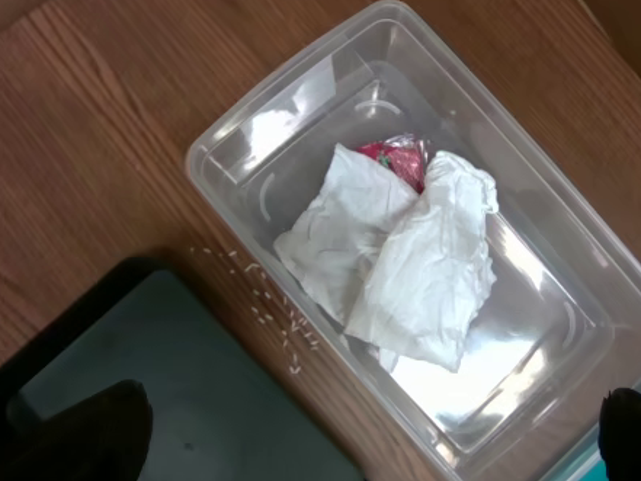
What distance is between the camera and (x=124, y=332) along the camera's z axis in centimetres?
39.8

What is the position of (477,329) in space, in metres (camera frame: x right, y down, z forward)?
(0.133, 0.075, 0.386)

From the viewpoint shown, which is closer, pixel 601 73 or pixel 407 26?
pixel 407 26

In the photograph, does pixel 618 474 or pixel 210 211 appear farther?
pixel 210 211

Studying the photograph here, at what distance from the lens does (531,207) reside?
36.0 centimetres

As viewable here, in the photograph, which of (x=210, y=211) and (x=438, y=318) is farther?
(x=210, y=211)

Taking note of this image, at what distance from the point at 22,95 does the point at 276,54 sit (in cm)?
21.4

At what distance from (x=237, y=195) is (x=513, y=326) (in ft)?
0.846

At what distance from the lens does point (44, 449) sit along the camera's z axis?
0.072 metres

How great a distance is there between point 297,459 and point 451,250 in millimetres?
208

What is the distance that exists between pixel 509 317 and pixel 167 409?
0.289 metres

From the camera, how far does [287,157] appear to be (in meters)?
0.404

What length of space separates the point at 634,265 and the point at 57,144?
453mm

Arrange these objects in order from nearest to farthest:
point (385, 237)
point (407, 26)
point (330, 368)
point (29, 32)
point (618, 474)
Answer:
point (618, 474) < point (407, 26) < point (385, 237) < point (330, 368) < point (29, 32)

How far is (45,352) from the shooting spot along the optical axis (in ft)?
1.268

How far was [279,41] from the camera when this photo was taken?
423 mm

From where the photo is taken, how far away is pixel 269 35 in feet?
1.391

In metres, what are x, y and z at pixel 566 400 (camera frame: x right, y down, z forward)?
(0.208, 0.136, 0.377)

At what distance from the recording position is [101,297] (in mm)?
379

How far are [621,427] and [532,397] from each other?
33.5 centimetres

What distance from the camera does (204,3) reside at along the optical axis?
0.430 m

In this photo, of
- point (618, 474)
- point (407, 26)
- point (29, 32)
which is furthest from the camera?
point (29, 32)

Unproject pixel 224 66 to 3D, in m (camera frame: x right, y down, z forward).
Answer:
(-0.082, -0.152, 0.422)
